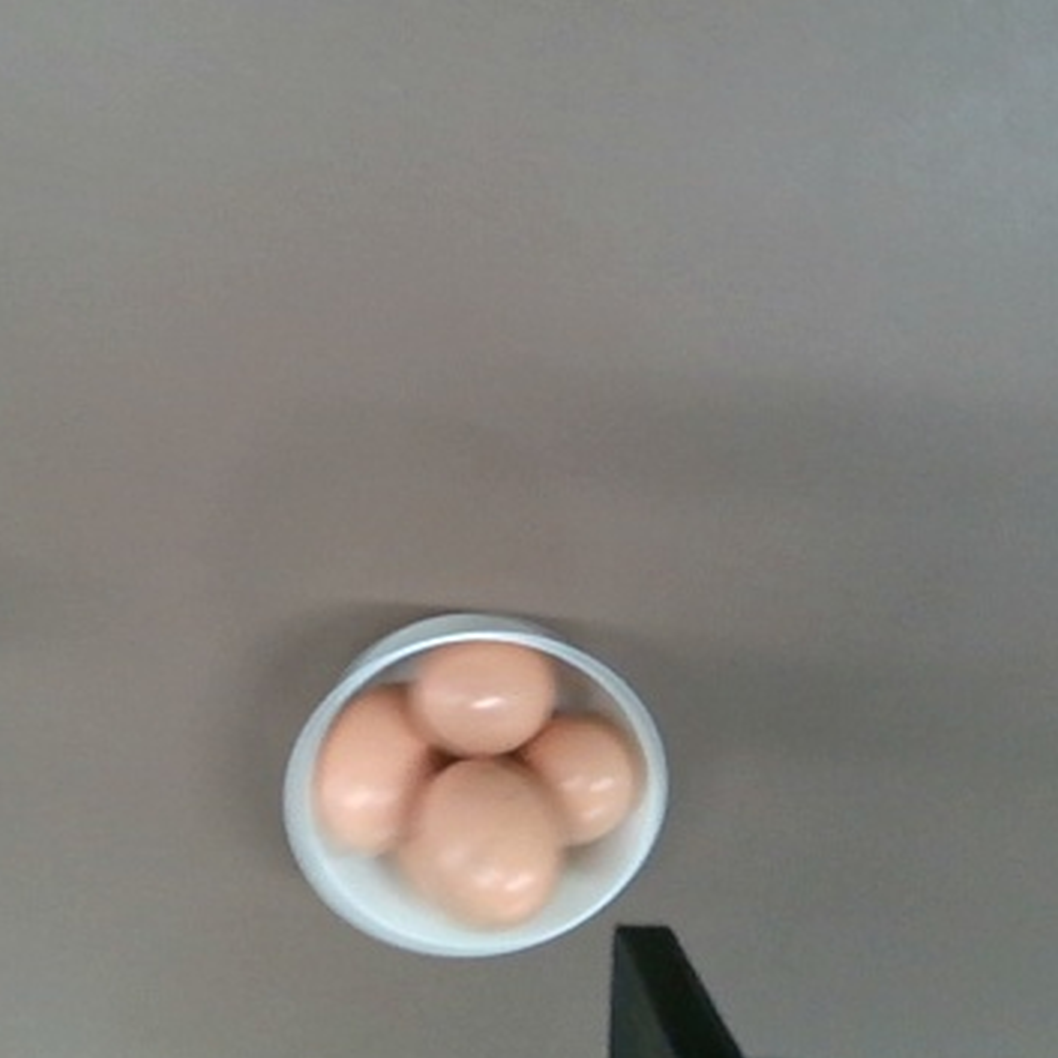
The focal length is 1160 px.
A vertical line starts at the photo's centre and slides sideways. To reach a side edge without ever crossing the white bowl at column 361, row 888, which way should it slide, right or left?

Right

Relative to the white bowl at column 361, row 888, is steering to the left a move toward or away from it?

Toward

